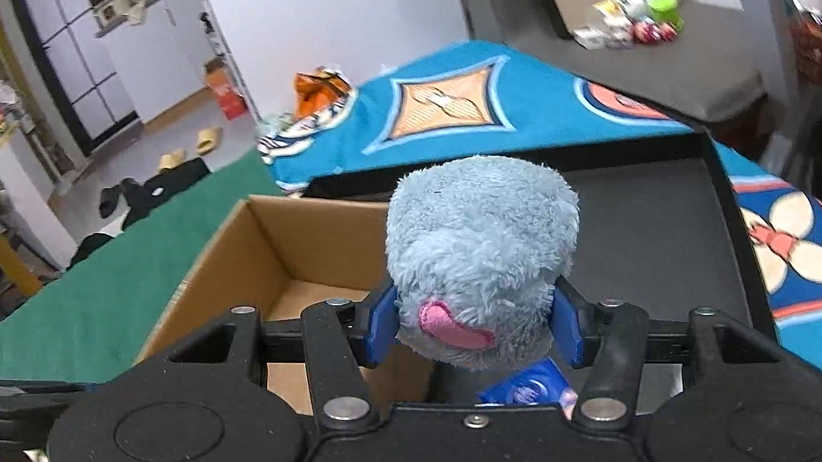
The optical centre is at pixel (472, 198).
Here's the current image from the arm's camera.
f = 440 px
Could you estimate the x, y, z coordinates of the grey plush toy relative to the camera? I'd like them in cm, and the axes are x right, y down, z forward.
(0.1, 1.7, 11.1)

